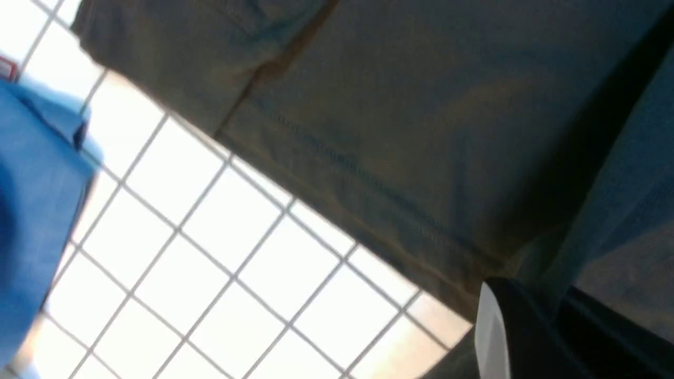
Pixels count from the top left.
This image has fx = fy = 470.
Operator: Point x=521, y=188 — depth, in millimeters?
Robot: Approx. 218 mm
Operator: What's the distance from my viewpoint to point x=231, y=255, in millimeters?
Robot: Approx. 250 mm
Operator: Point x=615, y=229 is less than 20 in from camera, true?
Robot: Yep
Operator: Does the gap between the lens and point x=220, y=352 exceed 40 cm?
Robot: Nope
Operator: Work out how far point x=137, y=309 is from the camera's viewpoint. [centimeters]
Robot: Approx. 26.4 cm
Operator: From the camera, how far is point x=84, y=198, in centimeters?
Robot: Approx. 25.7 cm
